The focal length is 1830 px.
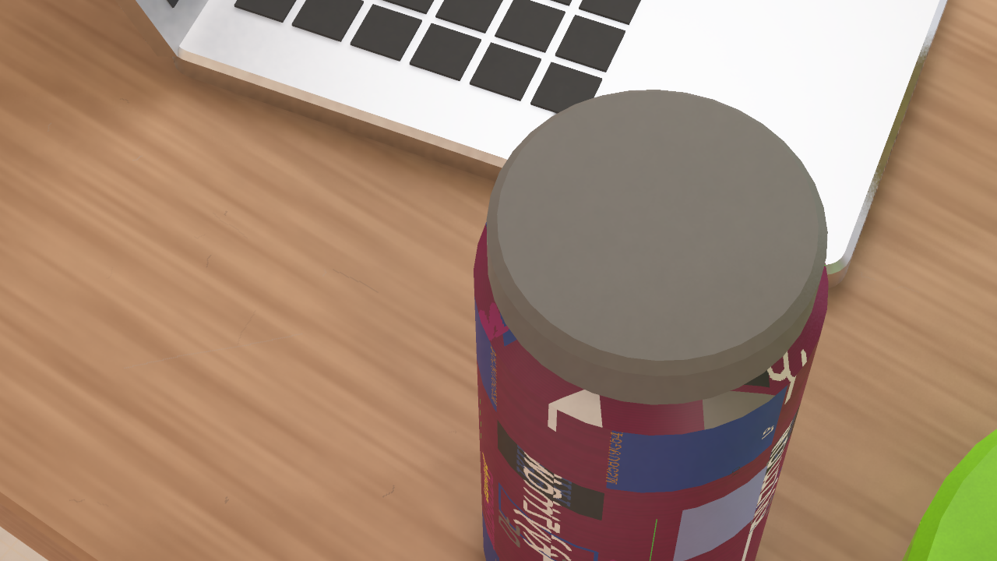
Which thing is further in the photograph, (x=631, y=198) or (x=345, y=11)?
(x=345, y=11)

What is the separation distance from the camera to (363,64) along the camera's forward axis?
20.99 inches

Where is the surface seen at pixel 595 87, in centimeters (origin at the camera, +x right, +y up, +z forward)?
(2.8, 5.5, 52.7)

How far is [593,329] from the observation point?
0.33 m

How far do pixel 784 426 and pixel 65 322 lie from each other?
224mm

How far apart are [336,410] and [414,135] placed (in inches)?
3.35

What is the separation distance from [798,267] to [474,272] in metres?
0.06

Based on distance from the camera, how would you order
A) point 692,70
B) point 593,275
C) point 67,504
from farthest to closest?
point 692,70, point 67,504, point 593,275

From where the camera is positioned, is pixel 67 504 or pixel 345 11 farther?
pixel 345 11

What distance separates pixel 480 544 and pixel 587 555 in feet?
0.26

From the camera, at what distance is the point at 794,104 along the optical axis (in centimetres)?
52.5

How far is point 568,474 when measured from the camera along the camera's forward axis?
0.36m

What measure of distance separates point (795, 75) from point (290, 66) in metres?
0.15

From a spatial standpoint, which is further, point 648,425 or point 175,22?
point 175,22

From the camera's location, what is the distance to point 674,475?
353 mm

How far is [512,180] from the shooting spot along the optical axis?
344 millimetres

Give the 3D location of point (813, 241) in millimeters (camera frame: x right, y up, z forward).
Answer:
(58, 7, 336)

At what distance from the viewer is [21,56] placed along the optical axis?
551 mm

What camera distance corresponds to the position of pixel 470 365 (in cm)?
49.5

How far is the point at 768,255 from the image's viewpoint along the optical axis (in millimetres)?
335

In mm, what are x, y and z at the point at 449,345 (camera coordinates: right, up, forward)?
(-13, -18, 498)

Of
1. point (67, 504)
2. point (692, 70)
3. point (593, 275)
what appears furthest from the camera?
point (692, 70)

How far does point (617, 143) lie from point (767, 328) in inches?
1.88
